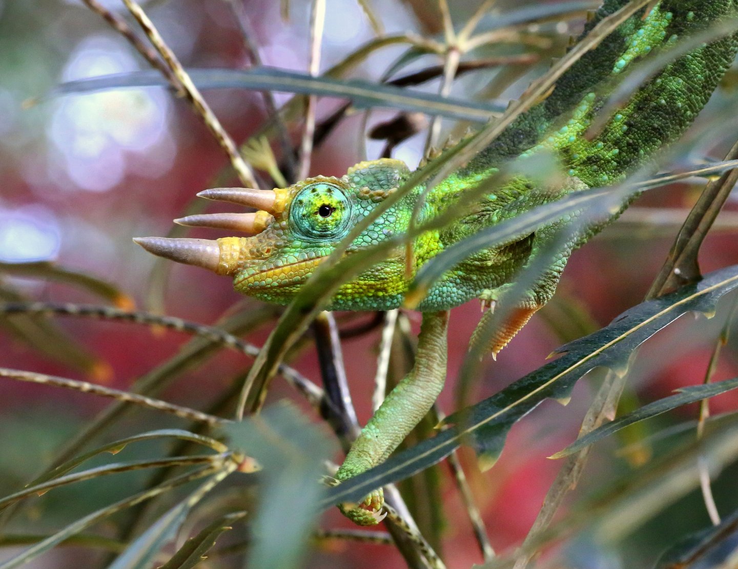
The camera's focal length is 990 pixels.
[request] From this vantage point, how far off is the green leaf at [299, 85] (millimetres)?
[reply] 166 millimetres
